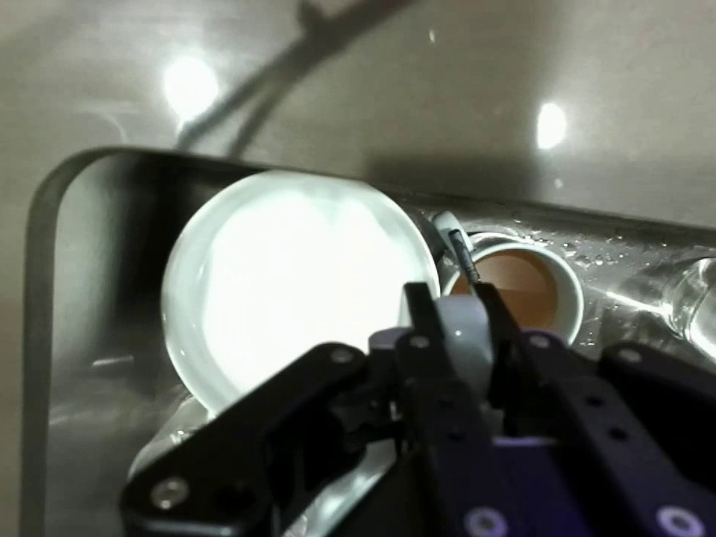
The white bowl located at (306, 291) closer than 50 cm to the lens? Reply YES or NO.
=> YES.
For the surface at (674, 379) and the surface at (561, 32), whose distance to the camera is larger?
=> The surface at (561, 32).
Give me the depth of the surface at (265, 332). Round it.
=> ~34 cm.
